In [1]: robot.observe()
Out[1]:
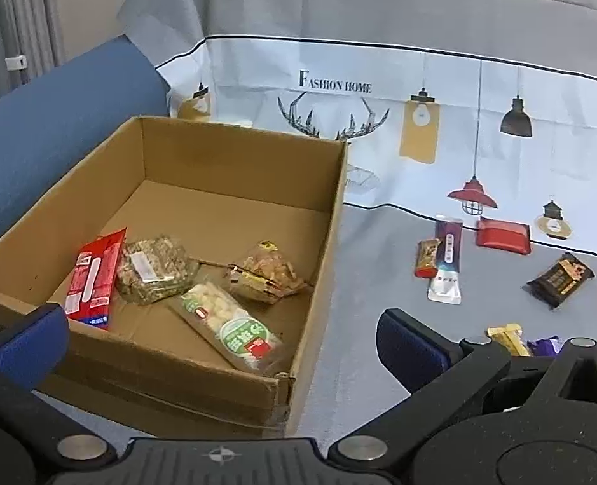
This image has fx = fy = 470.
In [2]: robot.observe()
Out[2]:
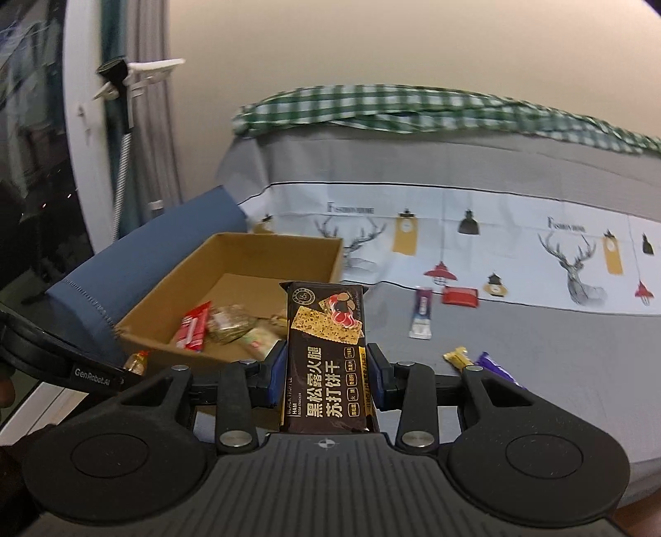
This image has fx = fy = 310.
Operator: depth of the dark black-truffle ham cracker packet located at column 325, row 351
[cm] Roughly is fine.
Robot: Depth: 12 centimetres.
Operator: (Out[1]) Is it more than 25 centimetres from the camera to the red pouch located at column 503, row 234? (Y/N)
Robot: Y.
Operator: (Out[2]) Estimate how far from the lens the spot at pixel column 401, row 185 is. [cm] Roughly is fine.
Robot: Estimated at 78 centimetres.
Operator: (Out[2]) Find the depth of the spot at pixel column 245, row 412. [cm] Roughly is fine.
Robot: Roughly 7 centimetres.
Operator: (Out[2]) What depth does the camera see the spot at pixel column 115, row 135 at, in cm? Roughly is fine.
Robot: The spot at pixel column 115, row 135 sits about 81 centimetres away.
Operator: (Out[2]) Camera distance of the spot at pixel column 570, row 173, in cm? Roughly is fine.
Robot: Close to 63 centimetres.
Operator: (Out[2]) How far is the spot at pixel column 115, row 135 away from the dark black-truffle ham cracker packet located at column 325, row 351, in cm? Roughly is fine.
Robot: Roughly 114 centimetres in a straight line.
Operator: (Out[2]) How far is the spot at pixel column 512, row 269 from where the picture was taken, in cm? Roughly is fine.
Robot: The camera is 66 centimetres from the spot at pixel column 512, row 269.
